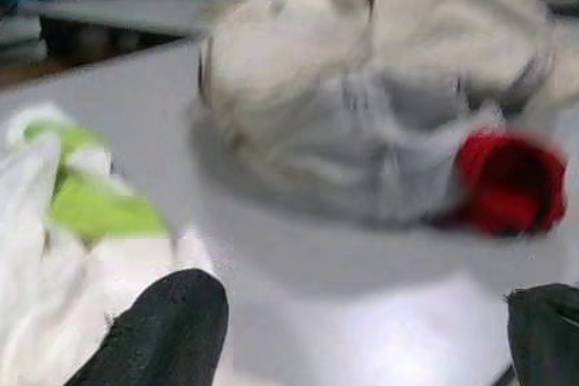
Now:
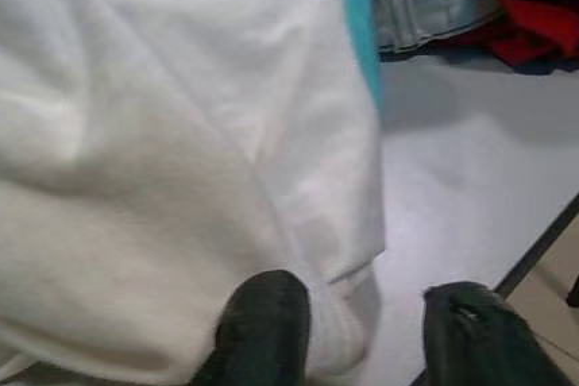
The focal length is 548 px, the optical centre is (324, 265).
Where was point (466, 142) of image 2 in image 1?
[451, 295]
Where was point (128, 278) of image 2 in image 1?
out of view
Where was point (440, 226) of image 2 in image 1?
[433, 360]
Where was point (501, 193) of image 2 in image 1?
[478, 334]
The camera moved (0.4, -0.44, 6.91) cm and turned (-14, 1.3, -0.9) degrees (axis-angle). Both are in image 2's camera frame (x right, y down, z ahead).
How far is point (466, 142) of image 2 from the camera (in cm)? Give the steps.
In image 1: (451, 295)
Lens distortion: small
With the camera's turn undone = (451, 295) rotated by (14, -1.3, 0.9) degrees = (440, 162)
Disparity in x = 440 - 466 = -26 px
Pixels from centre = 440 - 324 = 116 px
Depth = (focal length · move right - pixels from centre · move ahead) / disparity = (548 · 0.4 - 116 · 6.91) / (-26) = (219.2 - 801.56) / (-26) = -582.36 / (-26) = 22.4 cm
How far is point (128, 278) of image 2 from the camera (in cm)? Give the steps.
In image 1: out of view, so can't triangulate
Depth ≈ 11.7 cm
